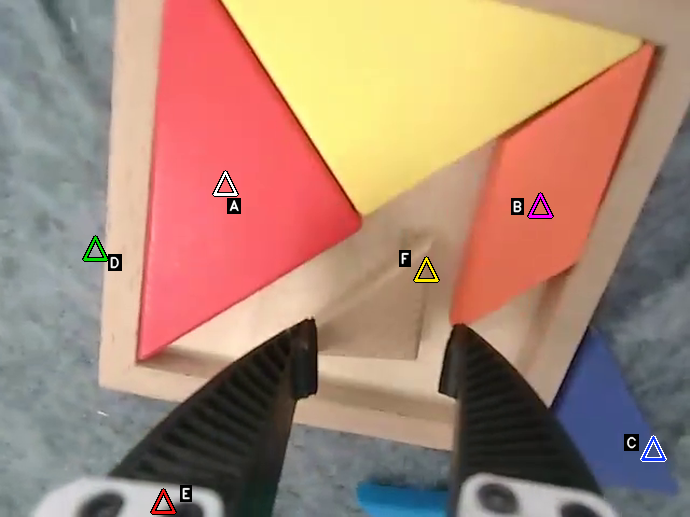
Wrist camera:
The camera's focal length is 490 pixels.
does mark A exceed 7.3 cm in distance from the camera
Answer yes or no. Yes.
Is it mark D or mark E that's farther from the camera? mark D
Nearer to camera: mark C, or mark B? mark B
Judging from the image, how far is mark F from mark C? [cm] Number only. 8.5
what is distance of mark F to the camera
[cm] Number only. 12.2
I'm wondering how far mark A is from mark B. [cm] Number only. 7.3
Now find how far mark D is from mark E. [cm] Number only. 7.7
